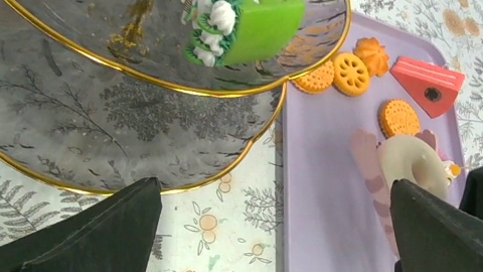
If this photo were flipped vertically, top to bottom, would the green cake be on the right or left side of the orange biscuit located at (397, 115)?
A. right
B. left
B
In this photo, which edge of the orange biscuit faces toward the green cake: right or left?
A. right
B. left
B
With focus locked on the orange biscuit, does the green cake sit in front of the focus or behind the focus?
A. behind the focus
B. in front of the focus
B
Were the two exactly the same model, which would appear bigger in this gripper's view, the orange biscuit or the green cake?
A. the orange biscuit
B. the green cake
B
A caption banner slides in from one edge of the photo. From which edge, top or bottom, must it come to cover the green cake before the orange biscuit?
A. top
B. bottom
A
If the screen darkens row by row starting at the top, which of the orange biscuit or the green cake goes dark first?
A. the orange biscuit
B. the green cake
B
